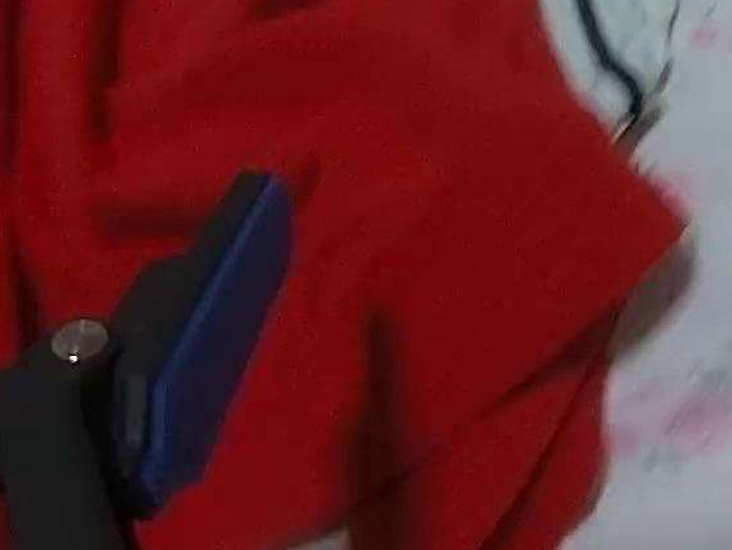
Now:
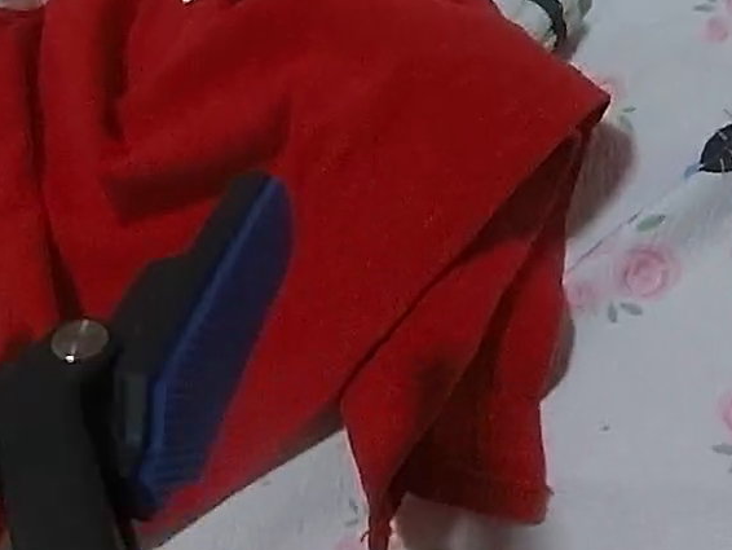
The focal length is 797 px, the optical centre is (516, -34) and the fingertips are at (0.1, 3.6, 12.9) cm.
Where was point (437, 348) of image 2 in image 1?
[465, 485]
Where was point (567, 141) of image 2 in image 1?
[643, 273]
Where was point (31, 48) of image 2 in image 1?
out of view
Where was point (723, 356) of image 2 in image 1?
out of view
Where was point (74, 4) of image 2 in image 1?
out of view
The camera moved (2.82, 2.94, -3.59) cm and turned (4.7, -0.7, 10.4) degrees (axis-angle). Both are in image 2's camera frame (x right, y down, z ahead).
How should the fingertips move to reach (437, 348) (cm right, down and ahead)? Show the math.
Match in image 1: (465, 485)
Lens distortion: too large to triangulate
Estimated depth ~ 15.9 cm
Right of the camera ~ -1.7 cm
Down from the camera ~ 8.3 cm
From the fingertips = (right, down, depth) - fingertips = (-1.7, 8.3, 15.9) - (0.1, 3.6, 12.9) = (-1.8, 4.7, 3.0) cm
Is that point where the fingertips would close? no
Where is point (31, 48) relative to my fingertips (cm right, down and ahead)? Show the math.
Match in image 1: out of view, so can't triangulate
Estimated depth ~ 27.1 cm
Right of the camera ~ -19.1 cm
Down from the camera ~ 3.2 cm
From the fingertips = (right, down, depth) - fingertips = (-19.1, 3.2, 27.1) - (0.1, 3.6, 12.9) = (-19.2, -0.4, 14.2) cm
Is that point where the fingertips would close? no
